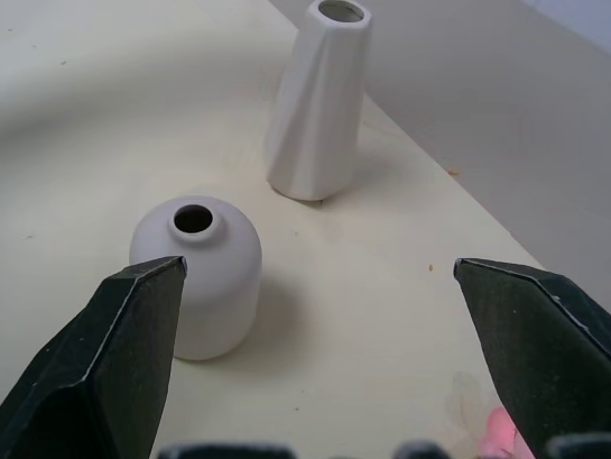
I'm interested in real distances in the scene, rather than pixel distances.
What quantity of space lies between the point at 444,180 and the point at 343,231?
12.1 cm

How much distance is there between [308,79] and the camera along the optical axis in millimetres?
288

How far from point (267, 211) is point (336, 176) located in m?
0.06

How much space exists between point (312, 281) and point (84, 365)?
261mm

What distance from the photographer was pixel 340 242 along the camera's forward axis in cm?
34.3

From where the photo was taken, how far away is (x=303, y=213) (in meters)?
0.35

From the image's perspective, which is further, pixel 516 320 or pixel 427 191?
pixel 427 191

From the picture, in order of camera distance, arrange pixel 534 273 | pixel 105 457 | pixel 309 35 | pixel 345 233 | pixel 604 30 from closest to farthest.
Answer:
pixel 105 457 → pixel 534 273 → pixel 309 35 → pixel 345 233 → pixel 604 30

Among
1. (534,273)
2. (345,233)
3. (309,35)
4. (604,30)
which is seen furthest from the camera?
(604,30)

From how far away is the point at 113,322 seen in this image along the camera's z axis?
0.212 feet

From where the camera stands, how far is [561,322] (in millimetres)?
70

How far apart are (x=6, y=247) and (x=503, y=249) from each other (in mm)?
372

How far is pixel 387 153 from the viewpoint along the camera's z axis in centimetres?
41.6

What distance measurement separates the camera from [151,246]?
21.0 centimetres

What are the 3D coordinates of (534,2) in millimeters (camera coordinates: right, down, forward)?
(340, -337, 664)

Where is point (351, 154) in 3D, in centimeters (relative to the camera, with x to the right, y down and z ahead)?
(3.5, -5.8, 34.4)

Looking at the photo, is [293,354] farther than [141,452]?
Yes

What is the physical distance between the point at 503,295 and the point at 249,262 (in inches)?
5.95

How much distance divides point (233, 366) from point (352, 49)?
207 mm

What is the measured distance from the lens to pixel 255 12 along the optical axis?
0.54 meters

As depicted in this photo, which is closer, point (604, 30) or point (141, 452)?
point (141, 452)

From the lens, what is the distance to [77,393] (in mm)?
56

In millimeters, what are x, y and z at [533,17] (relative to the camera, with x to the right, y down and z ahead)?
(345, -322, 678)
